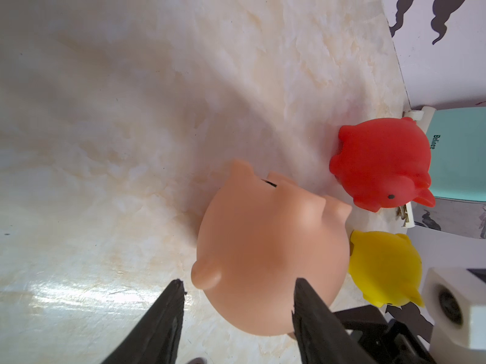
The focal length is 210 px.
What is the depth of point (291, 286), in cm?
11.5
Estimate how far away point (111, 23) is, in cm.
12.2
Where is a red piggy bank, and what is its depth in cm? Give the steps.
Location: (380, 166)
Edges: (376, 119), (384, 207)
Size in pixels = √((384 - 376)² + (207 - 119)²) = 88 px
Physical size ≈ 10.9 cm
Depth = focal length × physical size / size in pixels = 210 × 10.9 / 88 = 26.0 cm
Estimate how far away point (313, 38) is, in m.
0.242
